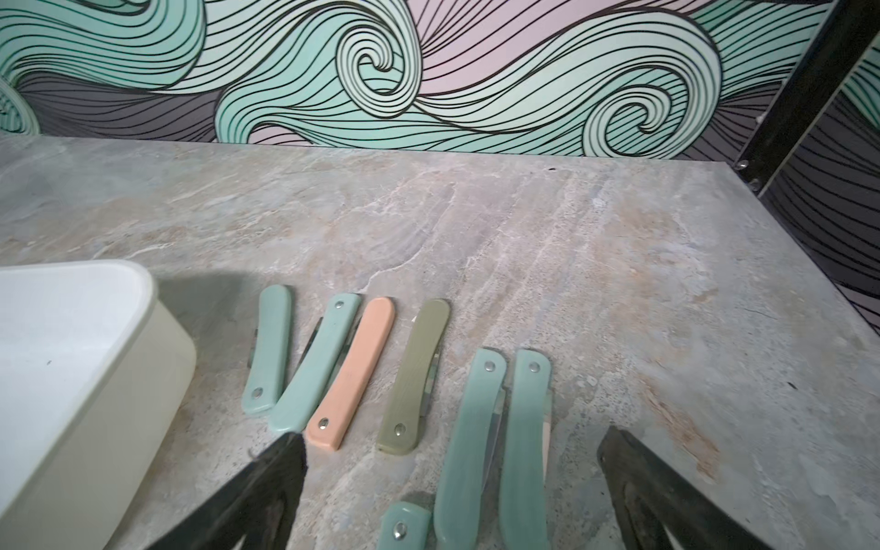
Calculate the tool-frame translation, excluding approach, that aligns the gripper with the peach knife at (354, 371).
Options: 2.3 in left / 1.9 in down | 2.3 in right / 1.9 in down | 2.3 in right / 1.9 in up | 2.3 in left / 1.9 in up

2.3 in left / 1.9 in down

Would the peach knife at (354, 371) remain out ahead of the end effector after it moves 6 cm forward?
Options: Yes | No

Yes

